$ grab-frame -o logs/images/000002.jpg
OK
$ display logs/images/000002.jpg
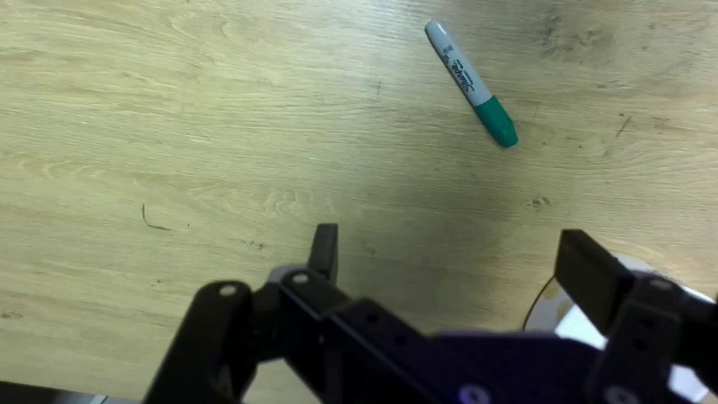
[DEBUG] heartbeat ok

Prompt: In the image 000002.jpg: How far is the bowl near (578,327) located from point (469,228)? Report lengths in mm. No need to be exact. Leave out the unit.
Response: 141

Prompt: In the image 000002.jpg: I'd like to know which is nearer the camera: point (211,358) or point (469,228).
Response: point (211,358)

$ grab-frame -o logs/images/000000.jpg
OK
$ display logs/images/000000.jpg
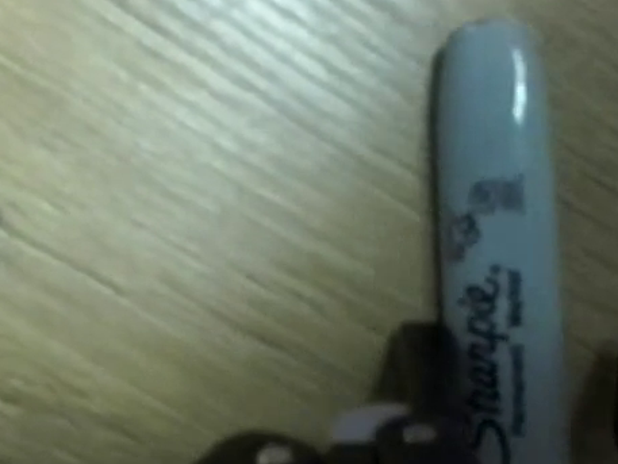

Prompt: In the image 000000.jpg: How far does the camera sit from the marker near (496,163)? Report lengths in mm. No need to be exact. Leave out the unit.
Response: 159

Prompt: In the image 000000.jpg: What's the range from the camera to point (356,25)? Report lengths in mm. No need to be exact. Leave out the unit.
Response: 174

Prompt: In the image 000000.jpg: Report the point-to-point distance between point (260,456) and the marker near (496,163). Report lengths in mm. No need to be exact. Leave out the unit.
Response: 67

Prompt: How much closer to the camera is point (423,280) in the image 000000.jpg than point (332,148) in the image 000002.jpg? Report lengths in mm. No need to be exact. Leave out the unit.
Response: 242

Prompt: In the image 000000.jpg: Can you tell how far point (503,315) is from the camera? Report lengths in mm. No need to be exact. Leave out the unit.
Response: 158

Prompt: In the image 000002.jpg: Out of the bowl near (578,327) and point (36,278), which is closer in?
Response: bowl near (578,327)

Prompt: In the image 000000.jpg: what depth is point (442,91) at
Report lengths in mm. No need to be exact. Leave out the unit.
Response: 165

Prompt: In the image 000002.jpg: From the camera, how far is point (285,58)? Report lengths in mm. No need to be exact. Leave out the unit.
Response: 388

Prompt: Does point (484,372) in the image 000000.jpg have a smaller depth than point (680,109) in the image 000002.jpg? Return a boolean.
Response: True

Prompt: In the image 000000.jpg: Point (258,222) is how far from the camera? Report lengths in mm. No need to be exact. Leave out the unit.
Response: 172

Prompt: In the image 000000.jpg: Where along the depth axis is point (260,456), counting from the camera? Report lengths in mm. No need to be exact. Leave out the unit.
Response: 117

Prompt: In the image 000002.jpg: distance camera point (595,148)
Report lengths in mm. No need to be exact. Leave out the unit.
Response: 404

